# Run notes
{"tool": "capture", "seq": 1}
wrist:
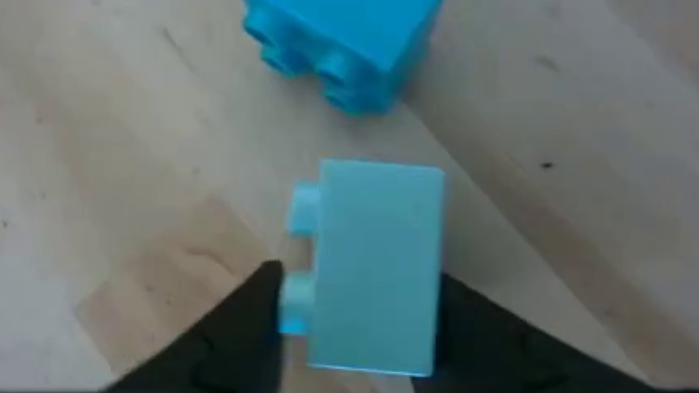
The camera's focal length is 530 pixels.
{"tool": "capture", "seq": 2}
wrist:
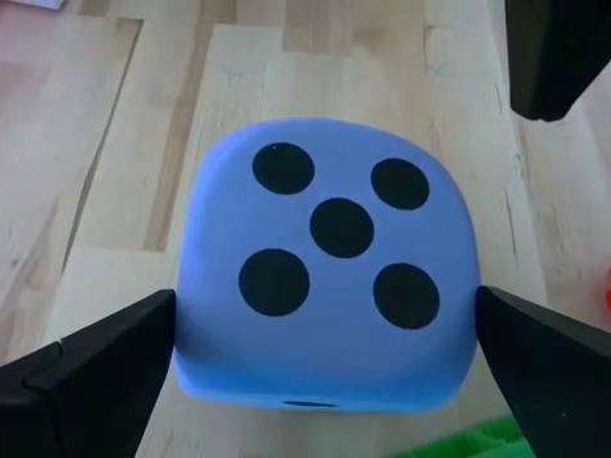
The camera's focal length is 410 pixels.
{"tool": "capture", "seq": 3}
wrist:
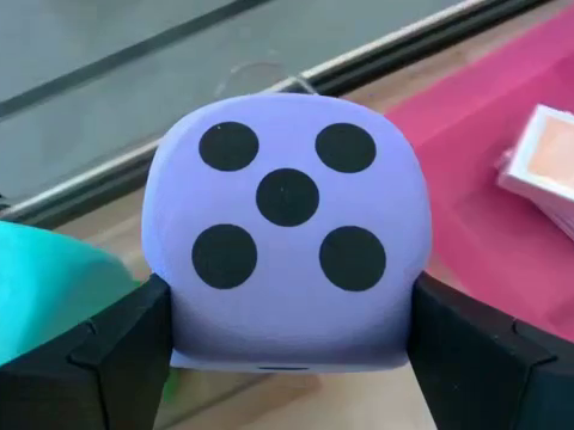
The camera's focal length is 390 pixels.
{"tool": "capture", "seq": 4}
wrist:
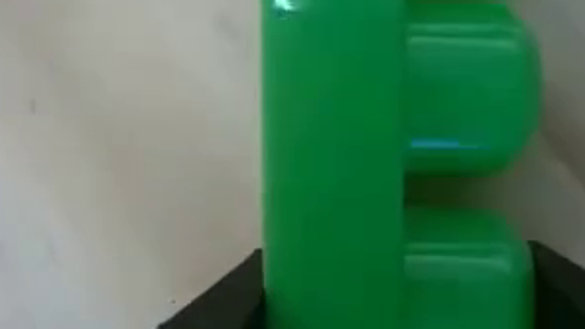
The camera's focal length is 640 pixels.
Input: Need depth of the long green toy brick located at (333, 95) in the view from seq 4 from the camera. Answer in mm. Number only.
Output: 81
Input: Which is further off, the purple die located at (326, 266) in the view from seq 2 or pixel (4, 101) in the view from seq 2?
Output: pixel (4, 101) in the view from seq 2
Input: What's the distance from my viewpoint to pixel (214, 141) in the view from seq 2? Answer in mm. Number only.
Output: 218
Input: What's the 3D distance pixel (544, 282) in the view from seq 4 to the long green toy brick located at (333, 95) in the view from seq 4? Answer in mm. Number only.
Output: 40
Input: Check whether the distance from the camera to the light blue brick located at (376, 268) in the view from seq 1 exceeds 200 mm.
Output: Nope
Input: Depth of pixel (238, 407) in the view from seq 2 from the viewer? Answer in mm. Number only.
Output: 163
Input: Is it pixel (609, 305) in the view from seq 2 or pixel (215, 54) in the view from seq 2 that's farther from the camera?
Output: pixel (215, 54) in the view from seq 2
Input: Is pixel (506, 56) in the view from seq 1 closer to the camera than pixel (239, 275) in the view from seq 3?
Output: Nope
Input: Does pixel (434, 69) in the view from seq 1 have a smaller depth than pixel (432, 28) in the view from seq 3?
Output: Yep
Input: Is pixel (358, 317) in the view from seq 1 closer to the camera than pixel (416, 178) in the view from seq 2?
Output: Yep
